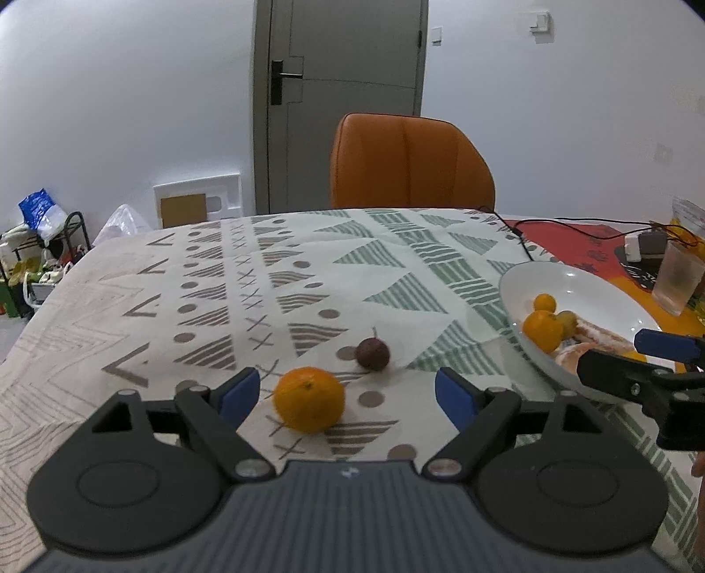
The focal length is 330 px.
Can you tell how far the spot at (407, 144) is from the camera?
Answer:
776mm
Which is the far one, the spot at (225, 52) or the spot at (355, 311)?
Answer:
the spot at (225, 52)
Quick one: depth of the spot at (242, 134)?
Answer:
1406mm
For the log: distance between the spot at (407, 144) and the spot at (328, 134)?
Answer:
900mm
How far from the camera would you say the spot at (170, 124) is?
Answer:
1254mm
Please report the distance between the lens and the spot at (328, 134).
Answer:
1528mm
